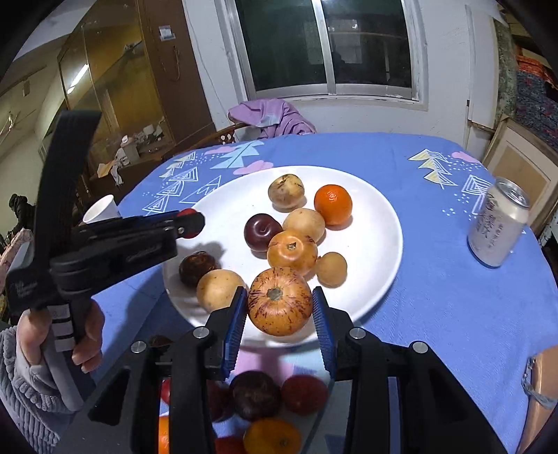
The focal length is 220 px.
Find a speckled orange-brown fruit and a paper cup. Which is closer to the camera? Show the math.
Speckled orange-brown fruit: pixel (279, 297), depth ≈ 11.0 cm
Paper cup: pixel (103, 210), depth ≈ 25.8 cm
Depths: 11.0 < 25.8
Closer to the camera: speckled orange-brown fruit
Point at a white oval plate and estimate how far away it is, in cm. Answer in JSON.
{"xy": [370, 243], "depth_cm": 21.0}
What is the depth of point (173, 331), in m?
0.186
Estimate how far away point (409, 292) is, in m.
0.174
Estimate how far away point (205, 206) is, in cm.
28.4
